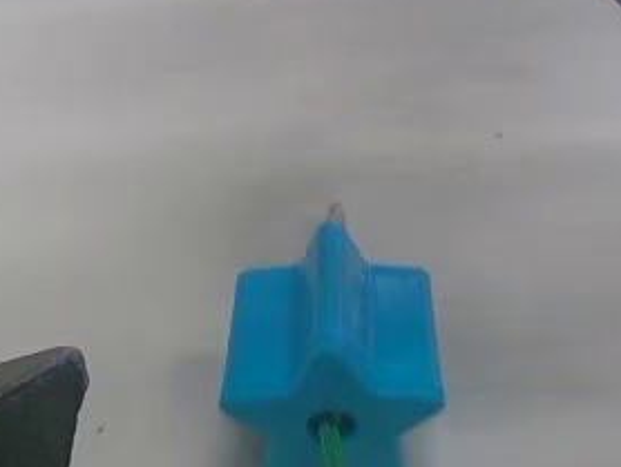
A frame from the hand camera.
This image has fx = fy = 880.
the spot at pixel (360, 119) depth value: 21.8 cm
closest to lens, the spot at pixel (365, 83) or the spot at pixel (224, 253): the spot at pixel (224, 253)
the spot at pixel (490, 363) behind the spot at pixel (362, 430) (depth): 2.4 cm
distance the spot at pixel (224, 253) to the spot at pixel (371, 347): 5.6 cm
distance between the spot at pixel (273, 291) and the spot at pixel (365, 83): 10.0 cm
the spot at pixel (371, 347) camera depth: 13.4 cm
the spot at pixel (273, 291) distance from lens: 14.5 cm
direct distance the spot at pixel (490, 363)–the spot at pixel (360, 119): 8.2 cm
